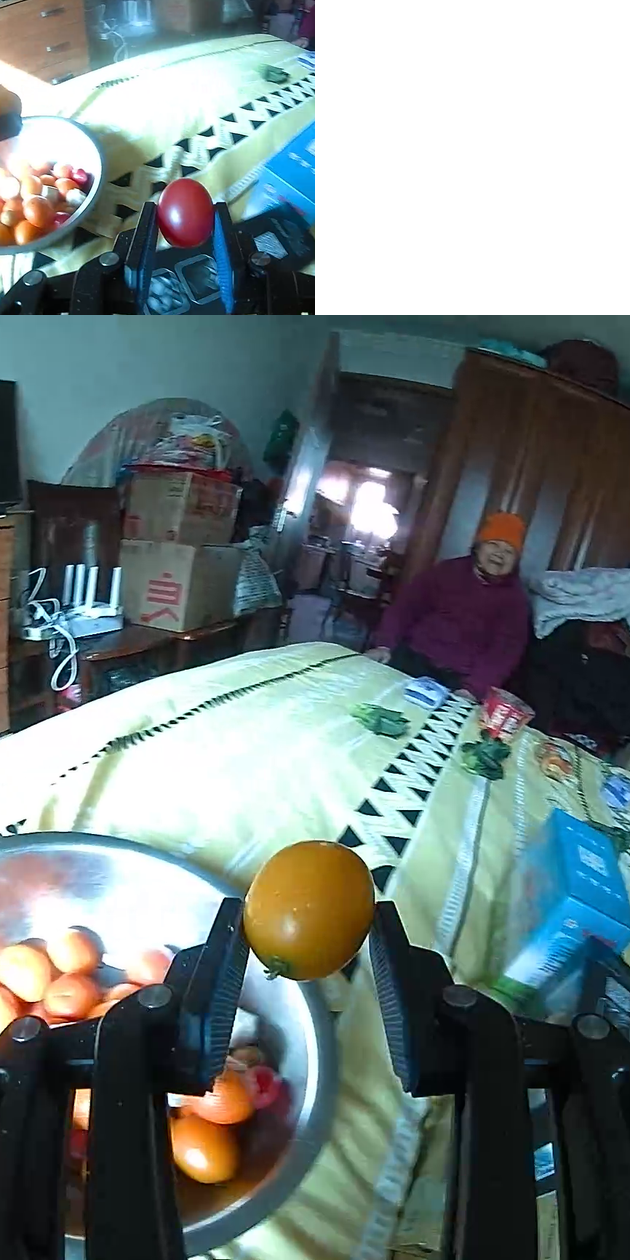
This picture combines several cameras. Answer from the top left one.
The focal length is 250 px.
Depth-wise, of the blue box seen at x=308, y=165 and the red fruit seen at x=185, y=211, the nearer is the red fruit.
